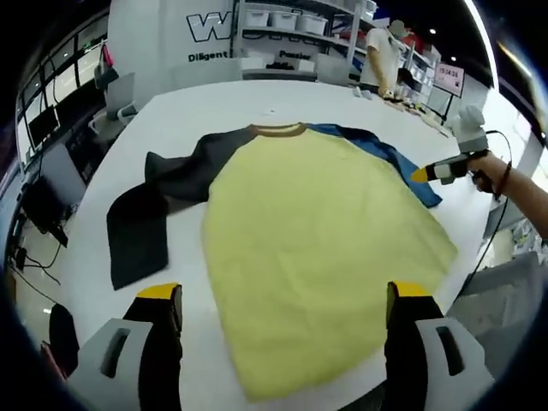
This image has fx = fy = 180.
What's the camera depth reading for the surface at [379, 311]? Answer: 0.146 m
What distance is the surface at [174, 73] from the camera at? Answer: 0.701 m
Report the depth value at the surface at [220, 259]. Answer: 0.176 m
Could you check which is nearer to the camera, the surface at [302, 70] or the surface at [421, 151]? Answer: the surface at [421, 151]
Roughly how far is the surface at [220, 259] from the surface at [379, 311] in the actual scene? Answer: 0.179 m
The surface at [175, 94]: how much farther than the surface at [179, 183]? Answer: 0.451 m
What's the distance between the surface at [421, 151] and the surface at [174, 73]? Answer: 1.242 m
